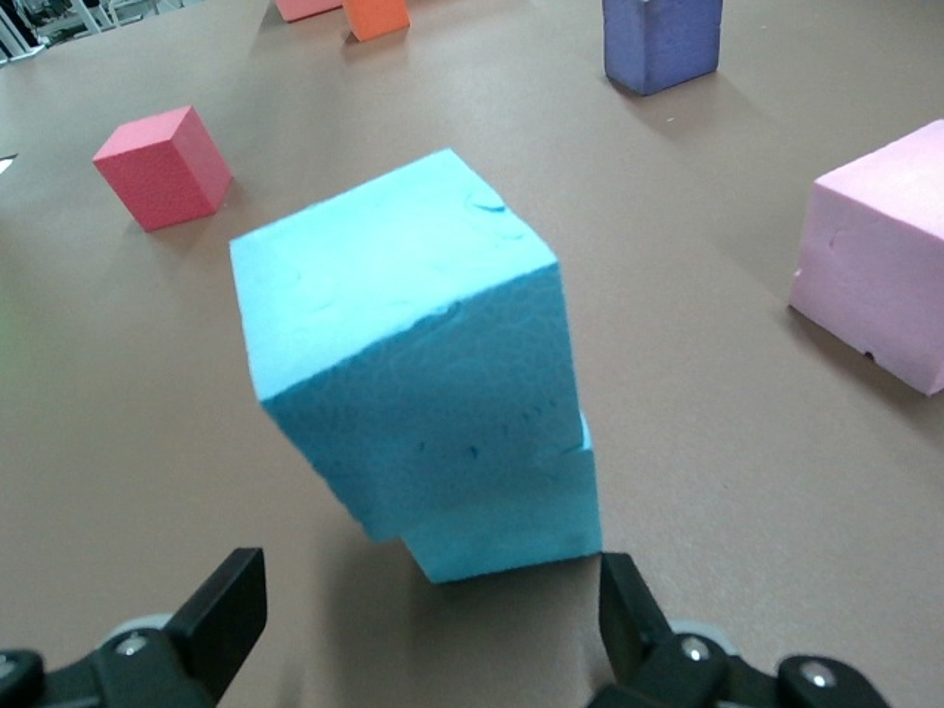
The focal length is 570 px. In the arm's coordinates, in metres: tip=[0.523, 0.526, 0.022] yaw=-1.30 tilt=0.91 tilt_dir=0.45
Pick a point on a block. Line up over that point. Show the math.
Block: at (162, 162)
Going straight down, the gripper lands at: (438, 564)
Offset right in the image ≈ -0.208 m
Offset up in the image ≈ 0.307 m
Image right, in the arm's axes = (cos(yaw), sin(yaw)) = (cos(-1.30), sin(-1.30)) = (0.267, -0.964)
Image up, in the arm's axes = (-sin(yaw), cos(yaw)) = (0.964, 0.267)
Move = offset right × image right + offset up × image up = -0.208 × (0.267, -0.964) + 0.307 × (0.964, 0.267) = (0.240, 0.282) m
Target = tip + move = (0.523, 0.526) + (0.240, 0.282) = (0.763, 0.808) m
Length of the move = √(0.240² + 0.282²) = 0.370 m
Already lined up (within 0.02 m)? 0.370 ≥ 0.02, so no
